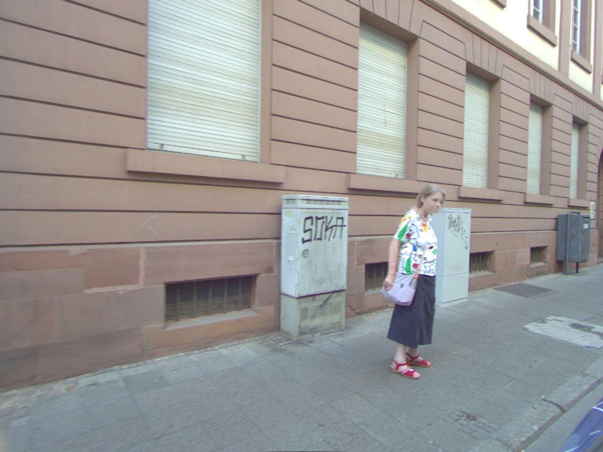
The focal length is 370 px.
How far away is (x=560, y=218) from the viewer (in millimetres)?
9306

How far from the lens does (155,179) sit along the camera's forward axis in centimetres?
347

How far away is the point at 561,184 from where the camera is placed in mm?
9284

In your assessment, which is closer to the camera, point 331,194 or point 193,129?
point 193,129

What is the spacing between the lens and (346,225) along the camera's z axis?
195 inches

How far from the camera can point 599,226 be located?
1128 centimetres

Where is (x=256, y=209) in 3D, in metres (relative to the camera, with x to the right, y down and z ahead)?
(-0.50, -0.17, 4.10)

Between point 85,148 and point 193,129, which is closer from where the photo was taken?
point 85,148

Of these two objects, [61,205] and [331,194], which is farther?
[331,194]

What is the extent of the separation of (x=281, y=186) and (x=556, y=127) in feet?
27.0

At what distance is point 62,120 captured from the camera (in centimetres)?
301

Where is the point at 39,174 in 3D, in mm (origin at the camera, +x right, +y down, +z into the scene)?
(-2053, -392, 2948)

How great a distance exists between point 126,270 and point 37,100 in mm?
1465

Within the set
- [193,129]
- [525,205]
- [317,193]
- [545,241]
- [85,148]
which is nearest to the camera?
[85,148]

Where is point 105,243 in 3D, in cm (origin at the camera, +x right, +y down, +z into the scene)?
(-169, 14, 323)

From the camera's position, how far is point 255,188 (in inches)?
162

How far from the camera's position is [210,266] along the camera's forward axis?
3754mm

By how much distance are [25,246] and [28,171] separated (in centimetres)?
55

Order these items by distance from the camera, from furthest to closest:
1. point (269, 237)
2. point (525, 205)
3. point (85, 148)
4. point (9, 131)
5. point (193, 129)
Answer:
point (525, 205) > point (269, 237) > point (193, 129) > point (85, 148) > point (9, 131)

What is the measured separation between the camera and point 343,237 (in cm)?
440

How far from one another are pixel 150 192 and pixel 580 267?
1057 cm

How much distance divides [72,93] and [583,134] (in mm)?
12800

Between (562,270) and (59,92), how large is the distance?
35.7 ft
